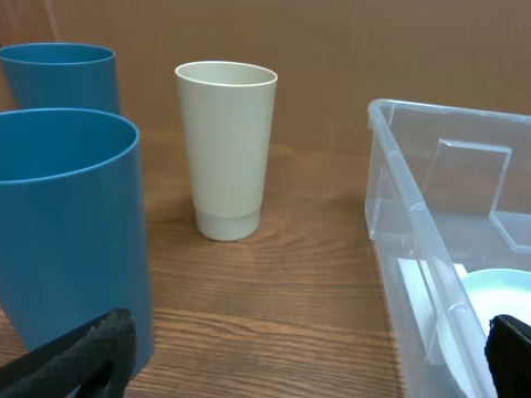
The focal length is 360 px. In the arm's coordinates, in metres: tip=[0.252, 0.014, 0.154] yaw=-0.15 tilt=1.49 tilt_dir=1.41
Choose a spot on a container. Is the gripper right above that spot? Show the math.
Container: at (506, 191)
Going straight down, the gripper lands: below the picture
Gap right in the picture: about 0.257 m
Gap up in the picture: about 0.331 m
Picture right, in the arm's axes = (cos(yaw), sin(yaw)) = (cos(-0.15), sin(-0.15)) = (0.989, -0.149)
Picture up, in the arm's axes = (-sin(yaw), cos(yaw)) = (0.149, 0.989)
Move = gap right * picture right + gap up * picture up = 0.257 * (0.989, -0.149) + 0.331 * (0.149, 0.989) = (0.303, 0.289) m
Target = tip + move = (0.252, 0.014) + (0.303, 0.289) = (0.555, 0.303) m
Distance to move = sqrt(0.303^2 + 0.289^2) = 0.419 m
Lined up (within 0.02 m)? 0.419 >= 0.02, so no
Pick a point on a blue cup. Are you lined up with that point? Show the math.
Blue cup: at (61, 73)
Going straight down, the gripper lands: below the picture
Gap right in the picture: about -0.208 m
Gap up in the picture: about 0.237 m
Picture right, in the arm's axes = (cos(yaw), sin(yaw)) = (cos(-0.15), sin(-0.15)) = (0.989, -0.149)
Picture up, in the arm's axes = (-sin(yaw), cos(yaw)) = (0.149, 0.989)
Move = gap right * picture right + gap up * picture up = -0.208 * (0.989, -0.149) + 0.237 * (0.149, 0.989) = (-0.170, 0.265) m
Target = tip + move = (0.252, 0.014) + (-0.170, 0.265) = (0.082, 0.279) m
Distance to move = sqrt((-0.170)^2 + 0.265^2) = 0.315 m
Lined up (within 0.02 m)? 0.315 >= 0.02, so no
